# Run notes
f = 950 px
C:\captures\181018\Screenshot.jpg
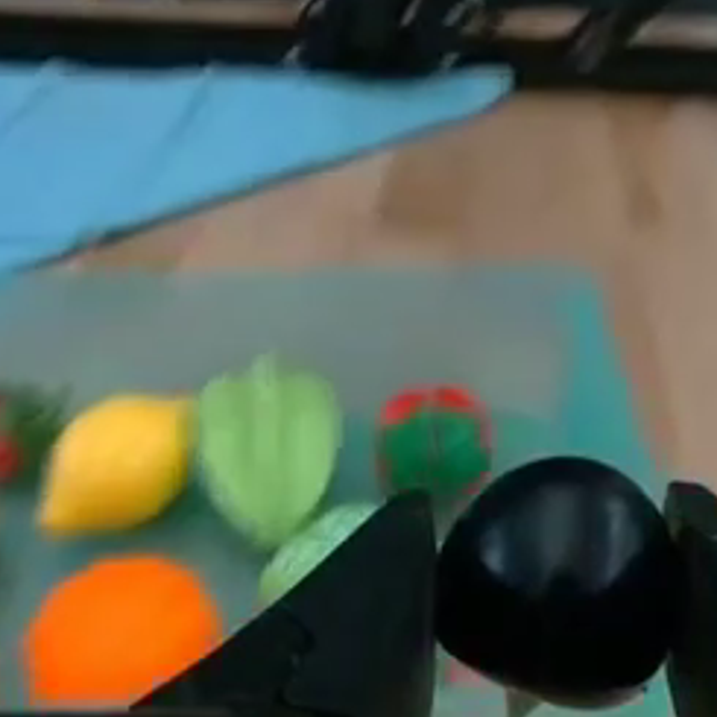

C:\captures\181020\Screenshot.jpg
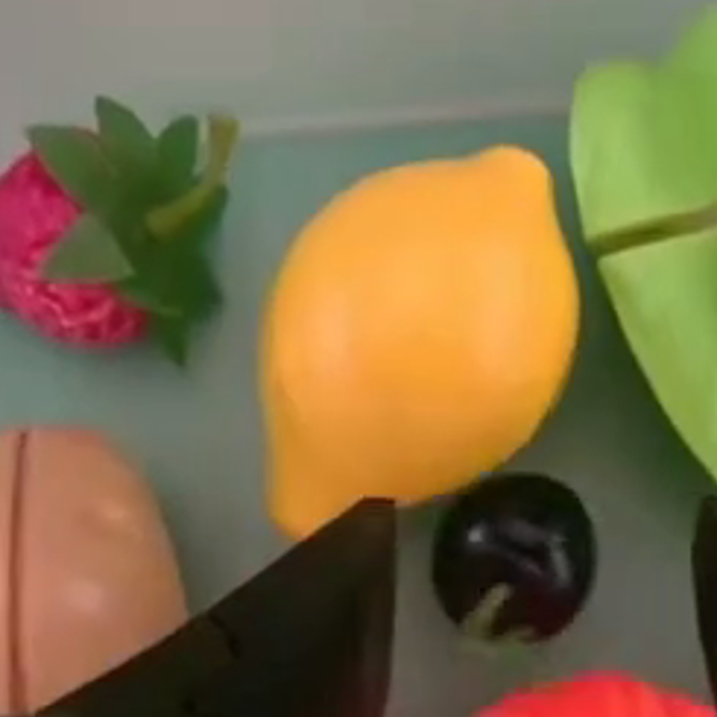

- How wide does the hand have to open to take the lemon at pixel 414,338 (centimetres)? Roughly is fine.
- 5 centimeters wide.
